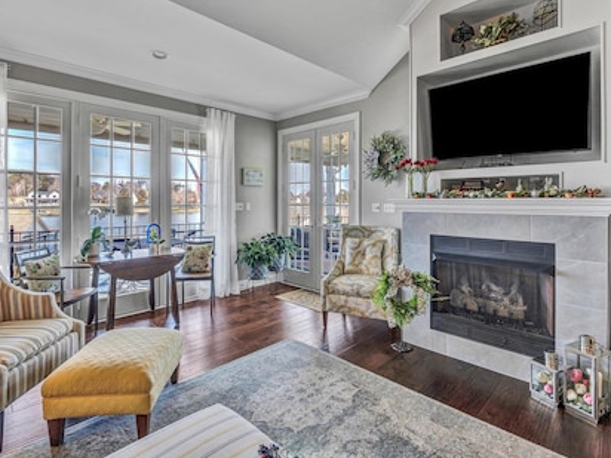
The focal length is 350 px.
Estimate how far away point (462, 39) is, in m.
2.836
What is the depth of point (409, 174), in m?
2.941
